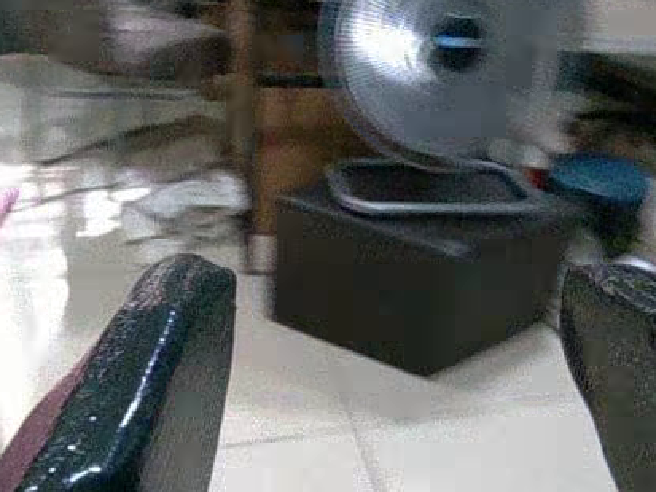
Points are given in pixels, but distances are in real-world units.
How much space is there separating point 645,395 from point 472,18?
3.349ft

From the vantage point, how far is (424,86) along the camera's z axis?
1064 millimetres

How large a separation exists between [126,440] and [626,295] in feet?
0.200

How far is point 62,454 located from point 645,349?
62mm

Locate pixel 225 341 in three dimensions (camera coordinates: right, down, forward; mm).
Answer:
(-14, 13, 92)

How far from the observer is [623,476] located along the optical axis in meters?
0.084

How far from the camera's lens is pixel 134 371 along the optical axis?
67 mm

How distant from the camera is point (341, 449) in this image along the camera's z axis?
104.8 centimetres

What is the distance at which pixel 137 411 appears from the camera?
2.52 inches

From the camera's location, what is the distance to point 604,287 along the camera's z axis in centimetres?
8.7

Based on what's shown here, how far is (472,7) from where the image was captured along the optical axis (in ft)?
3.392

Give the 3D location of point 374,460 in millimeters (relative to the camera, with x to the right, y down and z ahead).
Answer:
(75, 340, 1035)

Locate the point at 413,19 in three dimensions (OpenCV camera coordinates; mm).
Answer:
(139, -366, 1041)

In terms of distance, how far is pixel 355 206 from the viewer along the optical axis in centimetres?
109.9

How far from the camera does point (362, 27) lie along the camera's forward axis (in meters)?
1.046
